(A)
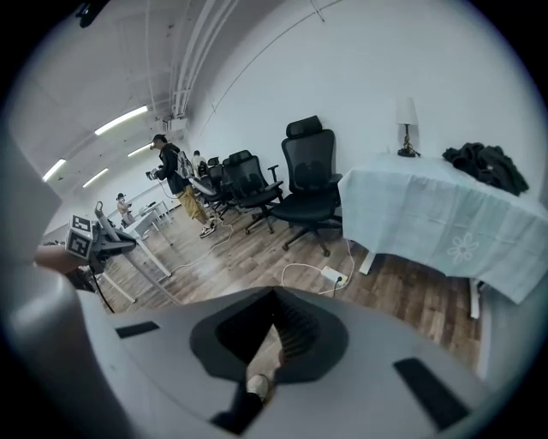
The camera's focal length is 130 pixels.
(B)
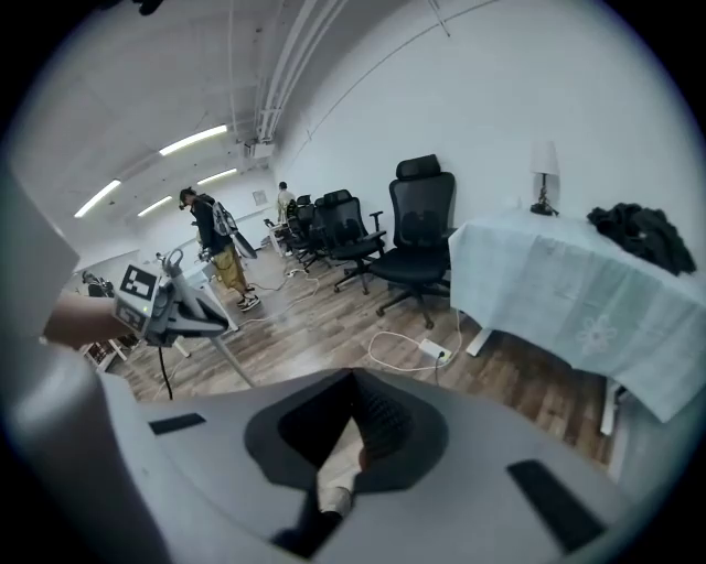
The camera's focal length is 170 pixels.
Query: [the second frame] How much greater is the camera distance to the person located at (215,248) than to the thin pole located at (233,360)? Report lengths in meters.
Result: 1.27m
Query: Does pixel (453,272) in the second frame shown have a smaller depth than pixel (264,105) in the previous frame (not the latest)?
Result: yep
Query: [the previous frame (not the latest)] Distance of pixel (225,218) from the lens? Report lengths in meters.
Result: 2.46m
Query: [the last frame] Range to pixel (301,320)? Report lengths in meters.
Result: 1.56m
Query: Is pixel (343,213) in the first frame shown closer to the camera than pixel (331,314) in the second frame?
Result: yep
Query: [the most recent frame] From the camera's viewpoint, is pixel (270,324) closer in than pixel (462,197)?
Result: nope
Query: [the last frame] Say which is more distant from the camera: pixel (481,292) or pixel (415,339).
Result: pixel (415,339)
